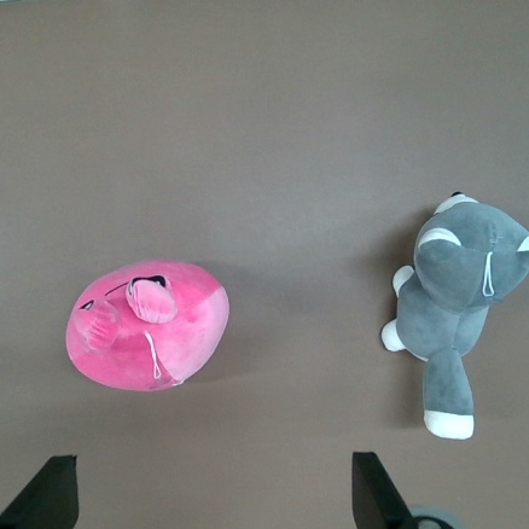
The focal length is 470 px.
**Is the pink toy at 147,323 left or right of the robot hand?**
left

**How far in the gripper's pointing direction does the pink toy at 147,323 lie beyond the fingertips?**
30.0 cm

